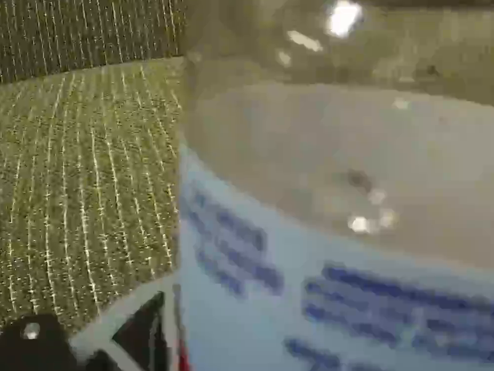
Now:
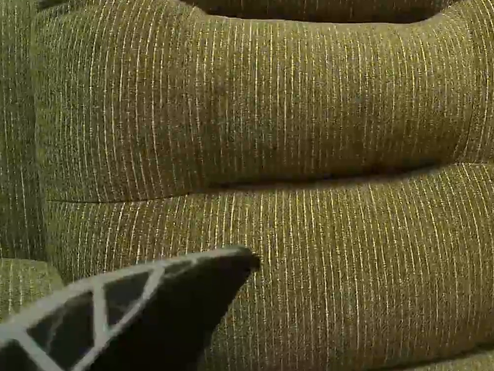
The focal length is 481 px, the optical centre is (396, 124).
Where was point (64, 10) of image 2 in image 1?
out of view
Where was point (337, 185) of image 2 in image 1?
out of view
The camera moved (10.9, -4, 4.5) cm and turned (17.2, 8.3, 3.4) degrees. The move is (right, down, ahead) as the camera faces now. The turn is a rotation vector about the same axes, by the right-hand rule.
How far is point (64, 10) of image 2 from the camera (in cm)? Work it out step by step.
Same point in image 1: out of view, so can't triangulate
Estimated depth ~ 48.2 cm
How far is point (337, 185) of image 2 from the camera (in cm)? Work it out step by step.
Same point in image 1: out of view, so can't triangulate
Estimated depth ~ 55.3 cm
